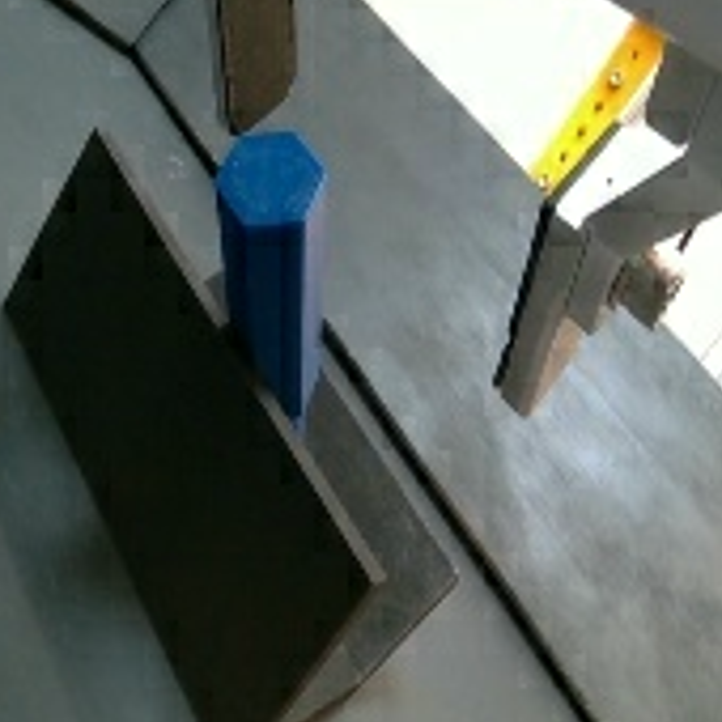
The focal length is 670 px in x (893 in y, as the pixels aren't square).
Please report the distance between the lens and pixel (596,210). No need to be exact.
~10 centimeters.
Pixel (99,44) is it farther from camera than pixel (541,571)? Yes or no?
Yes.
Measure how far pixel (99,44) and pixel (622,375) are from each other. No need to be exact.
~39 centimeters.
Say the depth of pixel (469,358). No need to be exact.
~41 centimeters.
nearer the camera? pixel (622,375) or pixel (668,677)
Pixel (668,677).
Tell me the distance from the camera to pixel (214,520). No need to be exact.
~15 centimeters.
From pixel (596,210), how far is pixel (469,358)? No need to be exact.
~31 centimeters.
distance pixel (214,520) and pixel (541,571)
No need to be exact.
~25 centimeters.
